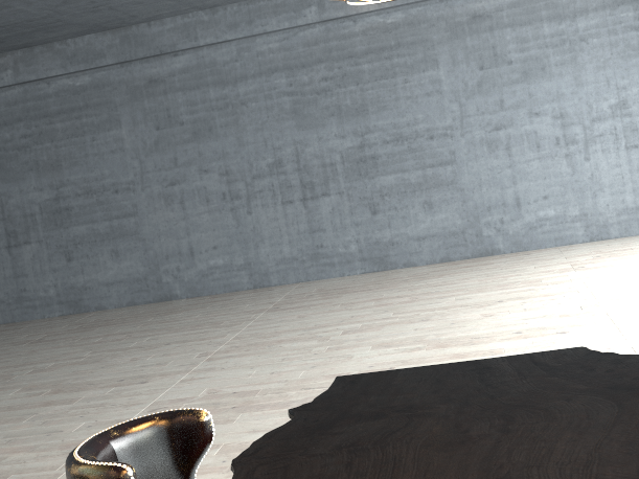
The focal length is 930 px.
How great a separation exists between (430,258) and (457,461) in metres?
11.6

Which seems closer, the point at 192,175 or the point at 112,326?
the point at 112,326

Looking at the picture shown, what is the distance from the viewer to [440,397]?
297 centimetres

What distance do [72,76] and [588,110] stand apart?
25.7ft

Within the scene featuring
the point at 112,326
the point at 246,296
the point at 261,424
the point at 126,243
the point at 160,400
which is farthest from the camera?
the point at 126,243

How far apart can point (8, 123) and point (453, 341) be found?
9.43 meters

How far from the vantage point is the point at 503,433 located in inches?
99.3

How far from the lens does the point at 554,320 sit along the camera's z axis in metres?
8.44

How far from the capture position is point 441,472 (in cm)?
230

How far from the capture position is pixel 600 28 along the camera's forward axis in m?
13.1

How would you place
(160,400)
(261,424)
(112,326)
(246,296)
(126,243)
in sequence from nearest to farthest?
(261,424)
(160,400)
(112,326)
(246,296)
(126,243)

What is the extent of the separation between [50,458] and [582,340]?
4.16 metres

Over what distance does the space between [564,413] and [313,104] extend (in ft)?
38.0

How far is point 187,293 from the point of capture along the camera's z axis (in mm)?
14547

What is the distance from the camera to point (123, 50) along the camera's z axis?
14.1m

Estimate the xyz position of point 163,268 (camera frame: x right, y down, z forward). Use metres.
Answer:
(-2.46, 0.45, 14.57)

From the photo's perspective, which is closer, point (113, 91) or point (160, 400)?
point (160, 400)

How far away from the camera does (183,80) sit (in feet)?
46.6

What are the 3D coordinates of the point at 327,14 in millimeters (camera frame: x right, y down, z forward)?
(123, -3315, 13553)

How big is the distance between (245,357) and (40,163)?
23.8 feet

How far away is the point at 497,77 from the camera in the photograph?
13.4 metres

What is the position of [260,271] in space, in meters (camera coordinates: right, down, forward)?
(-0.91, 0.49, 14.31)

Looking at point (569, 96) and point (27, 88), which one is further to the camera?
point (27, 88)
